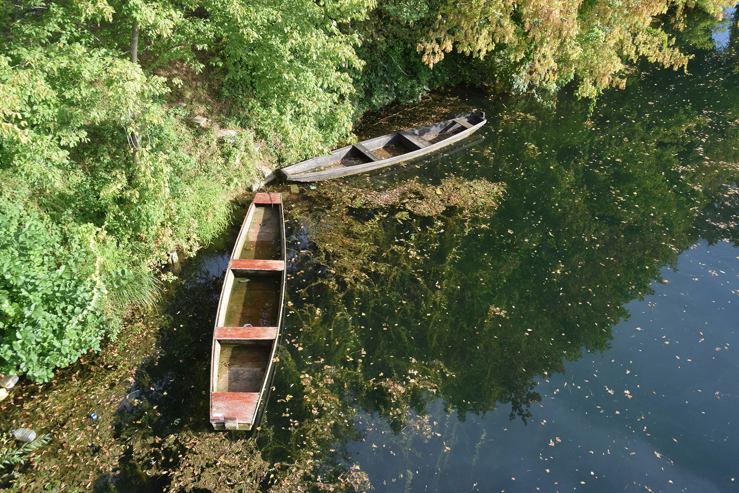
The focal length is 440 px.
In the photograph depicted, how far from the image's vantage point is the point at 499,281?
30.6ft

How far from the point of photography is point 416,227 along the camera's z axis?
10578mm

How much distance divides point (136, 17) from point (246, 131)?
4.74 metres

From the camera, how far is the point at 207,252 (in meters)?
9.56

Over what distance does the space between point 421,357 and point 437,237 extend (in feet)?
11.5

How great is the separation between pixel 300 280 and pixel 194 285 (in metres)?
2.11

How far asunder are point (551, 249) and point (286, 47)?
7.48 metres

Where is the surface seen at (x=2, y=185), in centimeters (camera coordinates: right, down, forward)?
(-588, -98, 701)

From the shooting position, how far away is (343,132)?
37.8 feet

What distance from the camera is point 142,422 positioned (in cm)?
635

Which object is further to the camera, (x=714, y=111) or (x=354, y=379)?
(x=714, y=111)

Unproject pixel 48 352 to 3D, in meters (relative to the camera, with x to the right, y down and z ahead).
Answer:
(-4.60, 1.52, 6.28)

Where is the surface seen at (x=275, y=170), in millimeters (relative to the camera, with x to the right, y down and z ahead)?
(-2550, -2050, 11859)

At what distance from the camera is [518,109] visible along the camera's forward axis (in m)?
16.7

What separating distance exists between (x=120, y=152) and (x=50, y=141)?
2.00 m

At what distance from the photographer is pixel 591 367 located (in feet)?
25.4

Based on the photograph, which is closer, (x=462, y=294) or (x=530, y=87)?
(x=462, y=294)

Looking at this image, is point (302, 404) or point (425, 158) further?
point (425, 158)

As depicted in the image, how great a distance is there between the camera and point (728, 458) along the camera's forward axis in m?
6.52

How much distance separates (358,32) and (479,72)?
5.80 metres

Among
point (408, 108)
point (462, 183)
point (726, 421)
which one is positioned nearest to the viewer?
point (726, 421)

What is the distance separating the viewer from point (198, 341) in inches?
299

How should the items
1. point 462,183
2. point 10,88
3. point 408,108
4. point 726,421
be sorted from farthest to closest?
1. point 408,108
2. point 462,183
3. point 726,421
4. point 10,88
